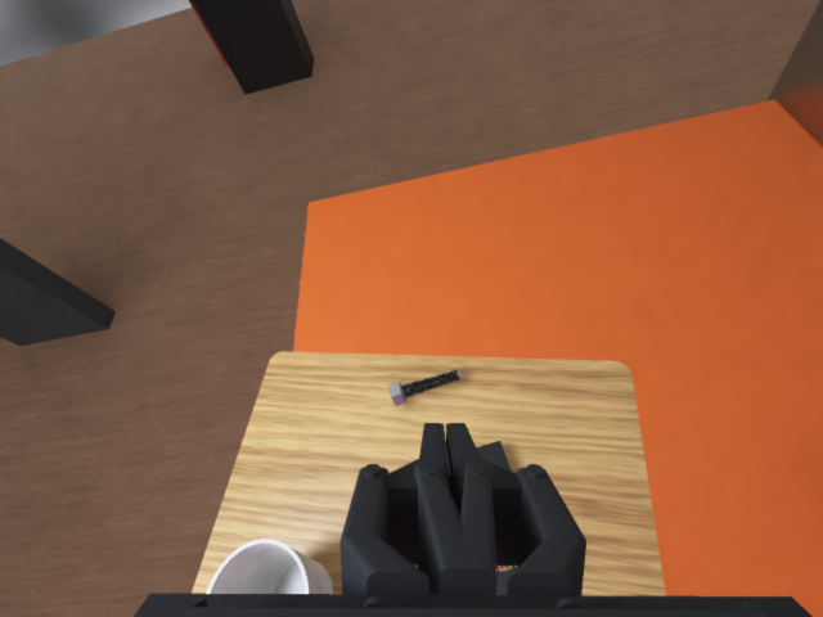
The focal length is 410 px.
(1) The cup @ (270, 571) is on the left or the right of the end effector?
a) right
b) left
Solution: b)
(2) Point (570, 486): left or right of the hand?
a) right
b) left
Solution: a)
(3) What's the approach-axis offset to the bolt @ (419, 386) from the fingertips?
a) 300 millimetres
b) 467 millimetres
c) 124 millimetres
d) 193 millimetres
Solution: a)
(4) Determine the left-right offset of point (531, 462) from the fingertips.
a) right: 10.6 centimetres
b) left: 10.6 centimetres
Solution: a)
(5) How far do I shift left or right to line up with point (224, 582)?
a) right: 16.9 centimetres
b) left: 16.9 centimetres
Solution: b)
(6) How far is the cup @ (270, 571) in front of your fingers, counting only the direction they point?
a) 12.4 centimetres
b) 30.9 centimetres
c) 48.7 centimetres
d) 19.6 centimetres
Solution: d)
